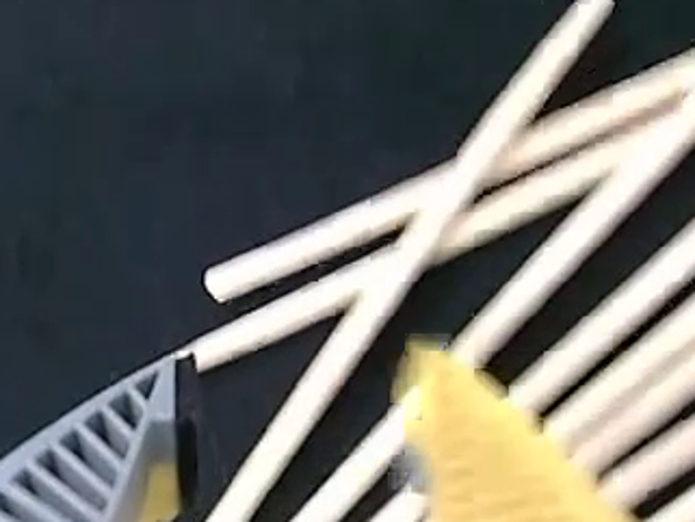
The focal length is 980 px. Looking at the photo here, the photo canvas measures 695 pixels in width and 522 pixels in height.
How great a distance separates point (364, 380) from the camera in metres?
0.180

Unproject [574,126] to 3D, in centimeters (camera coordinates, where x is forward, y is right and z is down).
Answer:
(18.0, 4.0, -2.4)

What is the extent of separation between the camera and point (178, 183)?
0.650ft

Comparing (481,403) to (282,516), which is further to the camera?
(282,516)

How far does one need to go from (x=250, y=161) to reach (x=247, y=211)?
0.011m

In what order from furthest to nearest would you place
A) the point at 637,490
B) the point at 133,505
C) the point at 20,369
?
the point at 20,369 > the point at 637,490 > the point at 133,505

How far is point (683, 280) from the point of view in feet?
0.563

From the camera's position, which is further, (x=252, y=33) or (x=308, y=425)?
(x=252, y=33)

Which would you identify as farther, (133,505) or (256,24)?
(256,24)

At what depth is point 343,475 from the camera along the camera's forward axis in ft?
0.568

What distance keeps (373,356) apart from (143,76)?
79 millimetres

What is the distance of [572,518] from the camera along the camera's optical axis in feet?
0.328

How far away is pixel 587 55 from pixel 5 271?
4.86 inches

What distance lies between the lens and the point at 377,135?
0.630 feet

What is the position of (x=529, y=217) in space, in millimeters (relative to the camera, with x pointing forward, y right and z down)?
(181, 32, -8)

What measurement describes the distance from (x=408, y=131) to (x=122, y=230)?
0.061 metres

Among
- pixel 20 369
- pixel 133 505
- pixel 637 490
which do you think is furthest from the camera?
pixel 20 369

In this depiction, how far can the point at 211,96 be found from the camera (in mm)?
202

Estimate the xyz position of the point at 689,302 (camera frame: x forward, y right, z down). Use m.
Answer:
(0.172, 0.057, 0.007)

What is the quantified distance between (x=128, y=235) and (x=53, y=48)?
0.163ft

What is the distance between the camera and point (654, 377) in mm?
168

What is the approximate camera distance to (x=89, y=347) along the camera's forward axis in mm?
192

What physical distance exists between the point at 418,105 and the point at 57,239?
79 millimetres
